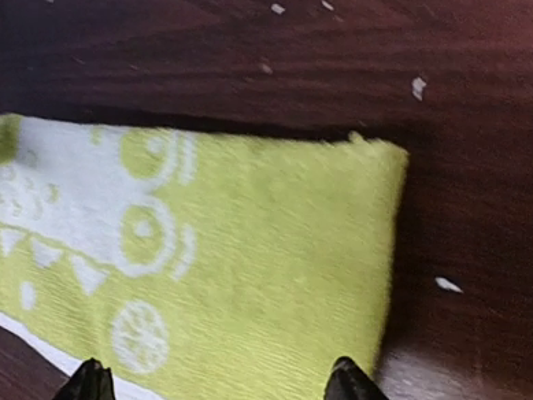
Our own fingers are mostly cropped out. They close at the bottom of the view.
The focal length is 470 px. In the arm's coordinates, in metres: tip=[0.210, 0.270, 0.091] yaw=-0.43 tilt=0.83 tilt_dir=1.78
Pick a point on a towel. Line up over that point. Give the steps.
Towel: pixel (217, 266)
Going straight down, the gripper lands at: (318, 331)
Offset right in the picture ~ -0.040 m
Offset up in the picture ~ 0.022 m
Picture right, in the arm's axes = (cos(yaw), sin(yaw)) = (cos(-0.43), sin(-0.43)) = (0.909, -0.417)
Picture up, in the arm's axes = (-sin(yaw), cos(yaw)) = (0.417, 0.909)
Move = offset right * picture right + offset up * picture up = -0.040 * (0.909, -0.417) + 0.022 * (0.417, 0.909) = (-0.027, 0.037) m
Goal = tip + move = (0.210, 0.270) + (-0.027, 0.037) = (0.183, 0.307) m
Length of the move = sqrt((-0.027)**2 + 0.037**2) = 0.046 m
Lined up already (within 0.02 m)? 0.046 >= 0.02, so no
